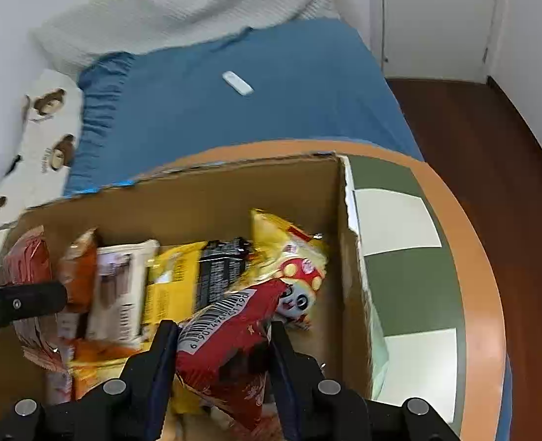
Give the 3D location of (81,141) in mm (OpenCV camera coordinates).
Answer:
(-730, -332, 1014)

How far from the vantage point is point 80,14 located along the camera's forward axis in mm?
1020

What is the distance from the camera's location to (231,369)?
0.092 metres

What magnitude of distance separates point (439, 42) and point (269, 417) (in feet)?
6.342

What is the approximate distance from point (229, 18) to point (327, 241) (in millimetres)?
1322

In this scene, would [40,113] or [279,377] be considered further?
[40,113]

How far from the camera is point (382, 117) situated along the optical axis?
83.3 cm

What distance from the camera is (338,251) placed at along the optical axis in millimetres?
269

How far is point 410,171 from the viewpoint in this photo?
1.143ft

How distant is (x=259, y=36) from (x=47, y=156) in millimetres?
1005

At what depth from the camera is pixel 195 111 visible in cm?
98.3

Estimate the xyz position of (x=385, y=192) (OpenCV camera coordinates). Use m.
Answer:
(0.122, -0.031, 0.310)

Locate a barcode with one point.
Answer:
[213,322]

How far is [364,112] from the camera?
2.794 feet

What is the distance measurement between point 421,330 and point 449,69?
194.0cm

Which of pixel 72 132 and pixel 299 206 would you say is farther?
pixel 72 132

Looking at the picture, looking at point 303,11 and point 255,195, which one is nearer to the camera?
point 255,195

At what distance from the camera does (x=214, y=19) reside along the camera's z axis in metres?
1.173
